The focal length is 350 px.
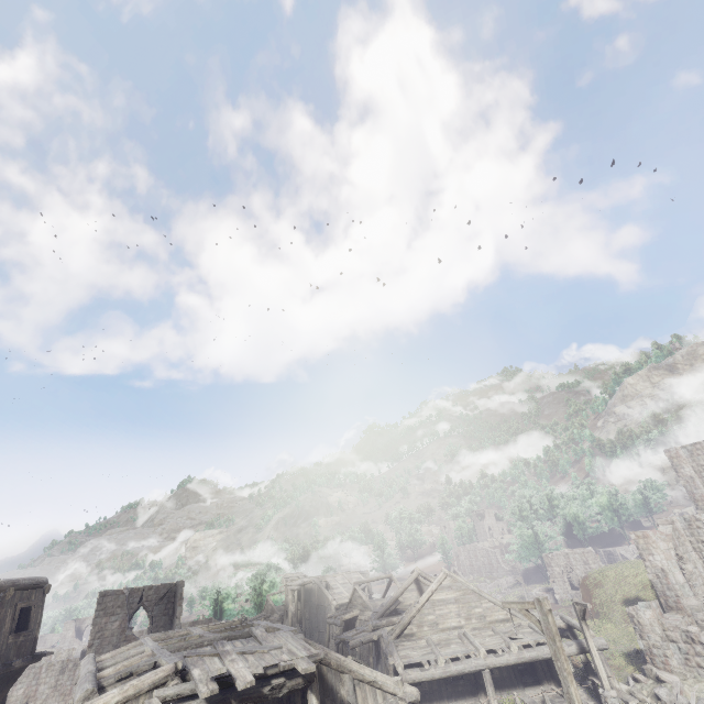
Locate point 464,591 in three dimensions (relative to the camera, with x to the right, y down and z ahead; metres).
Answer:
(7.14, 15.14, 22.28)

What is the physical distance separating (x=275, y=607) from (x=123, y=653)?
5279 cm

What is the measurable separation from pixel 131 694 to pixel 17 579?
10.5 meters

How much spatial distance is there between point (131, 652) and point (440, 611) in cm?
1664

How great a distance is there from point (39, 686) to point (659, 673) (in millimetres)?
52161

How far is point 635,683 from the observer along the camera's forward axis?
1916 cm

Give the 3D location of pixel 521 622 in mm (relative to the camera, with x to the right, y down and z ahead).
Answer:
(10403, 16530, 21547)

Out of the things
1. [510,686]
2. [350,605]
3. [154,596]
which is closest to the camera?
[510,686]

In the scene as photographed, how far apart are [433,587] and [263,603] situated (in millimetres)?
64250

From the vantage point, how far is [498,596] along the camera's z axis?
2303 inches

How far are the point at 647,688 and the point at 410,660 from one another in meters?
12.3

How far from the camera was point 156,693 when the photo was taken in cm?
979

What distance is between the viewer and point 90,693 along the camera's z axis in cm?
954

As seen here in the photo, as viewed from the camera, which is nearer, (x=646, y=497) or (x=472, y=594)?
(x=472, y=594)

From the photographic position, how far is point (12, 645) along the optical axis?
49.1 ft

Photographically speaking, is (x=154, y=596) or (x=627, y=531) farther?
(x=627, y=531)

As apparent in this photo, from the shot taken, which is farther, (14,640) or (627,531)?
(627,531)

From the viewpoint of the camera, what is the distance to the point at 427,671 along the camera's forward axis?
60.2 feet

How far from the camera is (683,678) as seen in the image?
17.7m

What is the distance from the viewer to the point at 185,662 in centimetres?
1134

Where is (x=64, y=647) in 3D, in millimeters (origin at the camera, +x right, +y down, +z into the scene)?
(-55109, 56584, 67438)

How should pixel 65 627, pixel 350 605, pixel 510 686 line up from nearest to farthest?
pixel 510 686 < pixel 350 605 < pixel 65 627

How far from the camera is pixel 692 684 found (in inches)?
683
